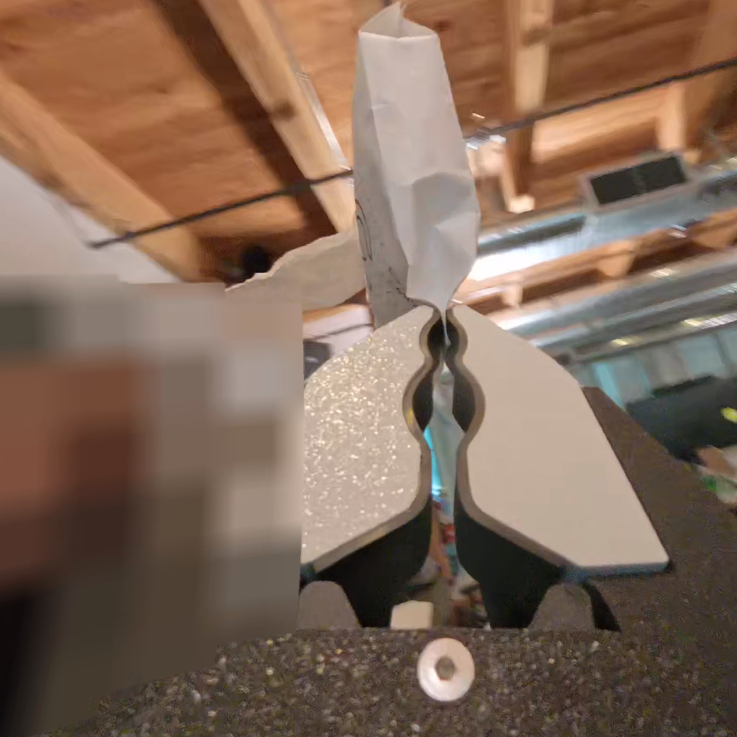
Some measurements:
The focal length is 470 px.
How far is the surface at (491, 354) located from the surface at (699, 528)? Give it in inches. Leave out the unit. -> 2.0
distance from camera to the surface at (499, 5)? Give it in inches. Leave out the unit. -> 87.9
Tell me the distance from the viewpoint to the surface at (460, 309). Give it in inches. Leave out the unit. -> 4.7
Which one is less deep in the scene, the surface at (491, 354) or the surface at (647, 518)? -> surface at (647, 518)
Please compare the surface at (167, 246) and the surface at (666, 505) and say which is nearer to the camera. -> surface at (666, 505)
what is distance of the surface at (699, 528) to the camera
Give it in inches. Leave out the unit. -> 2.5
